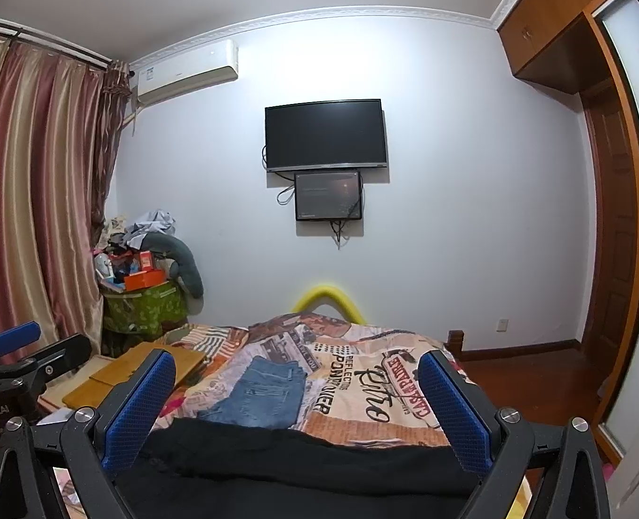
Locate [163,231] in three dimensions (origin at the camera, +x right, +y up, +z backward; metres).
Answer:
(-1.073, 0.203, -1.796)

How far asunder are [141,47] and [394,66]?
201.2 cm

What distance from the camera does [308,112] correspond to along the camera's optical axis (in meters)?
1.644

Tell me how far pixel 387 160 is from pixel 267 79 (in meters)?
0.986

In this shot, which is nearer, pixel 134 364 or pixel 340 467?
pixel 340 467

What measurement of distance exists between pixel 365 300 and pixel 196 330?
1.033 metres

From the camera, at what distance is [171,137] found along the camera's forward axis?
6.032ft

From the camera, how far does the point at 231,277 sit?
190.2cm

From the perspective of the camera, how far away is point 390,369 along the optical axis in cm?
79.7

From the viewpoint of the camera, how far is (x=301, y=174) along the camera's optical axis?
1.697 metres

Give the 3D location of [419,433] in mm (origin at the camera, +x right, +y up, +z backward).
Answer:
(228, -373, -525)

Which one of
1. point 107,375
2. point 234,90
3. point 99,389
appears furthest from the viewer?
point 234,90

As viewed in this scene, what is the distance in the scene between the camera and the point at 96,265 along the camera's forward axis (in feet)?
5.183

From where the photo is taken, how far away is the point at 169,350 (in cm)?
102.0

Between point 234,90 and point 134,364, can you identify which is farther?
point 234,90

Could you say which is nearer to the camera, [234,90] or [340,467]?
[340,467]

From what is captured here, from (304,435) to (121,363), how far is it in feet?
2.613

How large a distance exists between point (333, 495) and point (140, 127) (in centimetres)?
257.1

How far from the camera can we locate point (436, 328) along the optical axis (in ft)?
5.863

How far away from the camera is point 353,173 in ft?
5.417

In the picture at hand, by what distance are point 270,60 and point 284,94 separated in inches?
12.59

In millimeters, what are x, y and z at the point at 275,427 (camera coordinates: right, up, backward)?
(-92, -378, -569)

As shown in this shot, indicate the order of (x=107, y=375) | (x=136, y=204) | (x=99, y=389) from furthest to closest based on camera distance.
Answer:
(x=136, y=204) > (x=107, y=375) > (x=99, y=389)
